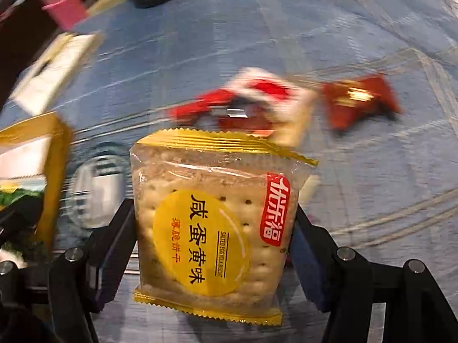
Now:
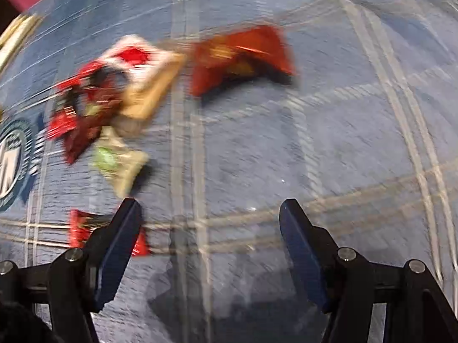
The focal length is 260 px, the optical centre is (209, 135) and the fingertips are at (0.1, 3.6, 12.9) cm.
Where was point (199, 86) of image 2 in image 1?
[343, 121]
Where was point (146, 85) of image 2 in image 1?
[296, 117]
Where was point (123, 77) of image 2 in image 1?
[270, 109]
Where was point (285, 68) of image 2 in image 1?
[396, 108]
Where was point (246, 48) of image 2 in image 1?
[375, 93]
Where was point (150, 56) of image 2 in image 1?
[289, 91]
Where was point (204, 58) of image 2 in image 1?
[343, 98]
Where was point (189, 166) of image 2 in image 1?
[338, 184]
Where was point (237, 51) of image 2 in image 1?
[372, 96]
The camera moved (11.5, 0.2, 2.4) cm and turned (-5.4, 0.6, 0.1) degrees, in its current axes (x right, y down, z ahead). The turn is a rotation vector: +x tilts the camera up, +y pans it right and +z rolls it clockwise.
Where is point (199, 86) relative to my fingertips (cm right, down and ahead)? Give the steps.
In image 1: (343, 121)
Lens distortion: too large to triangulate
Depth ≈ 16.7 cm
Right of the camera = (x − centre x) × depth / focal length = (199 − 209) × 16.7 / 260 = -0.6 cm
Down from the camera = (y − centre y) × depth / focal length = (86 − 135) × 16.7 / 260 = -3.1 cm
From the fingertips = (right, down, depth) − fingertips = (-0.6, -3.1, 16.7) − (0.1, 3.6, 12.9) = (-0.7, -6.7, 3.8) cm
Would closing now pinch that exact spot? no
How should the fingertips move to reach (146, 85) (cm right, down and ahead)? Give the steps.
In image 1: (296, 117)
Lens distortion: small
Corrected for the turn = (296, 117) rotated by (5.4, -0.6, -0.1) degrees = (294, 92)
Parallax in x = 294 − 146 = 148 px
Pixels from centre = 294 − 209 = 85 px
Depth = (focal length × move right − pixels from centre × move ahead) / parallax = (260 × 11.5 − 85 × 2.4) / 148 = (2990 − 204) / 148 = 2786 / 148 = 18.8 cm
Right of the camera ≈ -4.8 cm
Down from the camera ≈ -3.8 cm
From the fingertips = (right, down, depth) − fingertips = (-4.8, -3.8, 18.8) − (0.1, 3.6, 12.9) = (-4.9, -7.4, 5.9) cm
Would closing now pinch that exact spot? no
